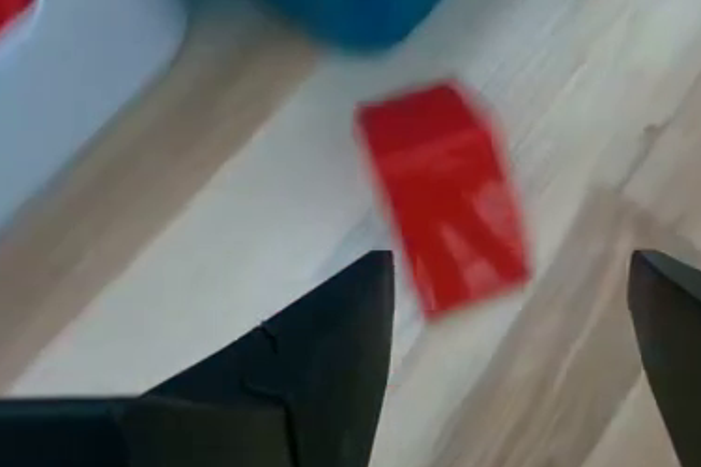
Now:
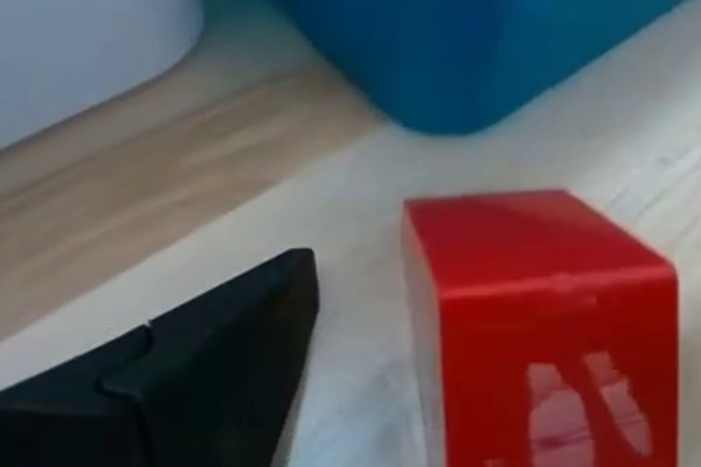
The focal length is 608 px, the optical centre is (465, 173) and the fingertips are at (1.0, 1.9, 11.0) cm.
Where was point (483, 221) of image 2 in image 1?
[402, 117]
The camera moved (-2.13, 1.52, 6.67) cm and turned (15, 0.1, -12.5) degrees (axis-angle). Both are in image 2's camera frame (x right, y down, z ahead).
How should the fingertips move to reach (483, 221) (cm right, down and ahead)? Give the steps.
Same point in image 1: (402, 117)
Lens distortion: small
With the camera's turn undone = (402, 117) rotated by (-15, -0.1, 12.5) degrees = (397, 263)
Disparity in x = 397 - 483 = -86 px
Pixels from centre = 397 - 465 = -68 px
Depth = (focal length · move right - pixels from centre · move ahead) / disparity = (608 · (-2.13) - (-68) · 6.67) / (-86) = (-1295.04 - (-453.56)) / (-86) = -841.48 / (-86) = 9.8 cm
Right of the camera = (x - centre x) · depth / focal length = (483 - 465) · 9.8 / 608 = 0.3 cm
Down from the camera = (y - centre y) · depth / focal length = (221 - 173) · 9.8 / 608 = 0.8 cm
Offset = (right, down, depth) - fingertips = (0.3, 0.8, 9.8) - (1.0, 1.9, 11.0) = (-0.7, -1.1, -1.2) cm
Would the fingertips close on that exact spot? maybe
